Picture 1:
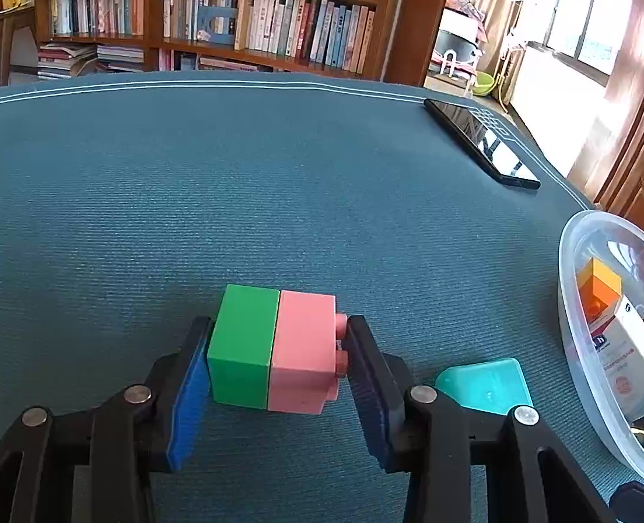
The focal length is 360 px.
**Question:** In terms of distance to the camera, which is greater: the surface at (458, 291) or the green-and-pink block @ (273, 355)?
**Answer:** The surface at (458, 291)

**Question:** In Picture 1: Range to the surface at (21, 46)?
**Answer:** About 1.090 m

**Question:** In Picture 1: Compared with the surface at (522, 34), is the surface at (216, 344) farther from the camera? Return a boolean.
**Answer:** False

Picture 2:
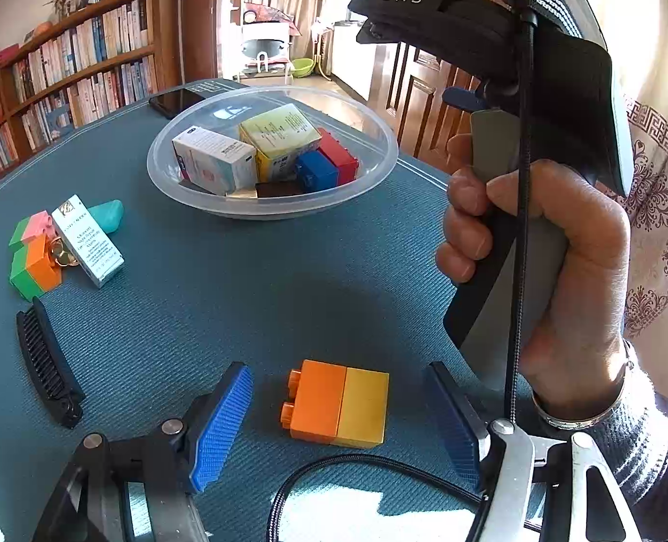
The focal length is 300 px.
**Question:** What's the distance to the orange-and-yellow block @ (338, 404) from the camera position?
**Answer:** About 0.118 m

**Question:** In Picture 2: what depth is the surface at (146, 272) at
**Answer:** About 0.174 m

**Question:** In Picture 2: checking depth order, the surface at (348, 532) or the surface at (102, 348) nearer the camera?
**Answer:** The surface at (348, 532)

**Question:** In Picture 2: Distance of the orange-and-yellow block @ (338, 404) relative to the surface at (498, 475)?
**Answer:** About 0.078 m

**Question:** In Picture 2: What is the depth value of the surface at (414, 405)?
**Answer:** About 0.143 m

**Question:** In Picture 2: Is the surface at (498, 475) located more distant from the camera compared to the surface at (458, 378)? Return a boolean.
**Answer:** False

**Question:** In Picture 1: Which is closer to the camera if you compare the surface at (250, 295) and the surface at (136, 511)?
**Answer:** The surface at (136, 511)

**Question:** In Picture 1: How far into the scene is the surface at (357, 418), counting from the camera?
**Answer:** About 0.141 m

